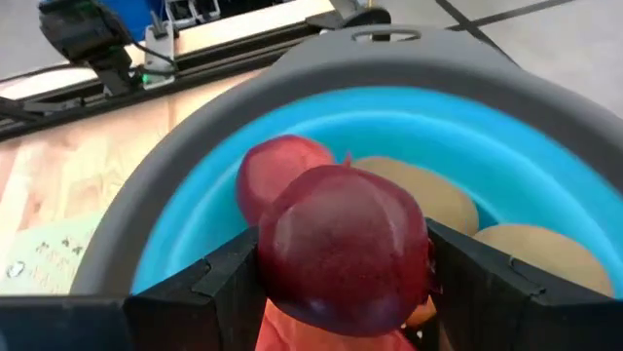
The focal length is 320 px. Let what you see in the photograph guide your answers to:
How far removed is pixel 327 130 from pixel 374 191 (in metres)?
0.080

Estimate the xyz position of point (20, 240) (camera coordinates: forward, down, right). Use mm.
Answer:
(209, 42, -195)

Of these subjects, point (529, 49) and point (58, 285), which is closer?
point (58, 285)

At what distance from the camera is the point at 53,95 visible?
50.9 cm

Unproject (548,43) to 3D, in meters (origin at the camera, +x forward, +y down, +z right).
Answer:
(1.728, -0.740, 1.308)

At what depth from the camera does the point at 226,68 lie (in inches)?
20.20

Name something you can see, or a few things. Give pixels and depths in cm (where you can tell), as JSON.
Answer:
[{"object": "dark-red ball", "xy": [343, 248], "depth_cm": 7.9}, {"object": "blue bowl", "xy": [175, 211], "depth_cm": 12.9}, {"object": "red-orange mango", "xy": [291, 327]}]

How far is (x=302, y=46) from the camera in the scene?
16.2 cm

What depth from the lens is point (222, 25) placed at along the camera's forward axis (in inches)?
23.69

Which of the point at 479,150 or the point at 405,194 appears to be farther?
the point at 479,150

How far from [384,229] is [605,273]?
8.0 centimetres

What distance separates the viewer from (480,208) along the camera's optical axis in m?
0.141

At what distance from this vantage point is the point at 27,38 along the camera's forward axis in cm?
231.9

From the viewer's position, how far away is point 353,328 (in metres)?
0.080

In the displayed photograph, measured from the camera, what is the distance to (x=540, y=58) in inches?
65.68

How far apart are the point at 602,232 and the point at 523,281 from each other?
0.075 m

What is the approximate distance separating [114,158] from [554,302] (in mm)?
513

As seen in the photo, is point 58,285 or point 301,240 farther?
point 58,285
